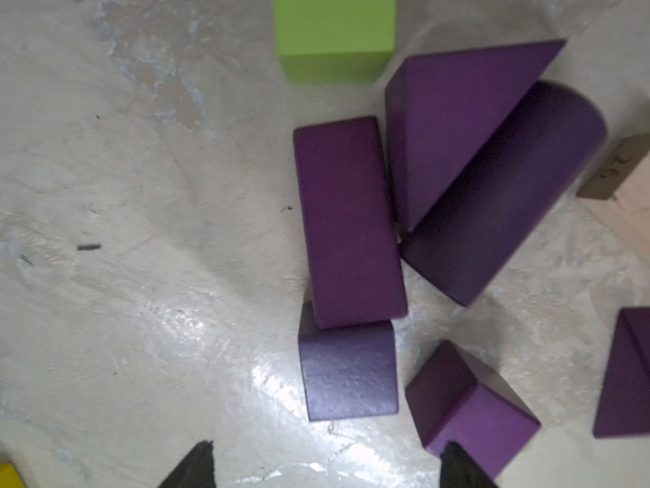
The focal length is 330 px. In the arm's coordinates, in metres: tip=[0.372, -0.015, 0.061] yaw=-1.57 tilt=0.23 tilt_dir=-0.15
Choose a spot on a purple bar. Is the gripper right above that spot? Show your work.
Purple bar: pixel (349, 357)
Where the gripper would land: (327, 422)
Gap right in the picture ≈ 0.007 m
Gap up in the picture ≈ 0.022 m
Picture right, in the arm's axes = (cos(yaw), sin(yaw)) = (cos(-1.57), sin(-1.57)) = (0.001, -1.000)
Picture up, in the arm's axes = (-sin(yaw), cos(yaw)) = (1.000, 0.001)
Move = gap right × picture right + gap up × picture up = 0.007 × (0.001, -1.000) + 0.022 × (1.000, 0.001) = (0.022, -0.007) m
New position = tip + move = (0.372, -0.015) + (0.022, -0.007) = (0.394, -0.022) m
Length of the move = √(0.022² + (-0.007)²) = 0.023 m
Lined up (within 0.02 m)? 0.023 ≥ 0.02, so no
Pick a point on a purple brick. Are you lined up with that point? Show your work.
Purple brick: pixel (359, 293)
Where the gripper would land: (327, 422)
Gap right in the picture ≈ 0.010 m
Gap up in the picture ≈ 0.040 m
Picture right, in the arm's axes = (cos(yaw), sin(yaw)) = (cos(-1.57), sin(-1.57)) = (0.001, -1.000)
Picture up, in the arm's axes = (-sin(yaw), cos(yaw)) = (1.000, 0.001)
Move = gap right × picture right + gap up × picture up = 0.010 × (0.001, -1.000) + 0.040 × (1.000, 0.001) = (0.040, -0.010) m
New position = tip + move = (0.372, -0.015) + (0.040, -0.010) = (0.412, -0.025) m
Length of the move = √(0.040² + (-0.010)²) = 0.041 m
Lined up (within 0.02 m)? 0.041 ≥ 0.02, so no
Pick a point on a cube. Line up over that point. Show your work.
Cube: pixel (463, 412)
Where the gripper would land: (327, 422)
Gap right in the picture ≈ 0.045 m
Gap up in the picture ≈ 0.003 m
Picture right, in the arm's axes = (cos(yaw), sin(yaw)) = (cos(-1.57), sin(-1.57)) = (0.001, -1.000)
Picture up, in the arm's axes = (-sin(yaw), cos(yaw)) = (1.000, 0.001)
Move = gap right × picture right + gap up × picture up = 0.045 × (0.001, -1.000) + 0.003 × (1.000, 0.001) = (0.003, -0.045) m
New position = tip + move = (0.372, -0.015) + (0.003, -0.045) = (0.375, -0.060) m
Length of the move = √(0.003² + (-0.045)²) = 0.045 m
Lined up before moving (within 0.02 m)? 0.045 ≥ 0.02, so no
